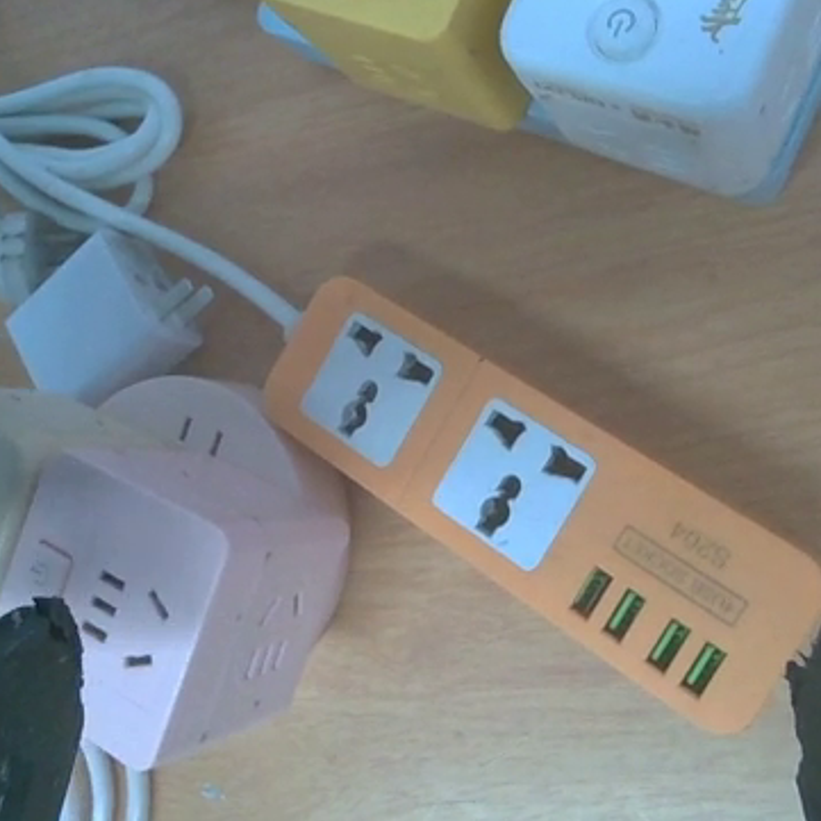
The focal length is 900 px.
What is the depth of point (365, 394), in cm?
25.5
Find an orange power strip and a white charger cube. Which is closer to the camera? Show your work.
Orange power strip: pixel (690, 596), depth ≈ 21.2 cm
White charger cube: pixel (674, 12), depth ≈ 17.6 cm
Compare the depths: 17.6 < 21.2
Closer: white charger cube
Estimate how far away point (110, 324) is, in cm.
29.5
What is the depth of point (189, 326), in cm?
31.1
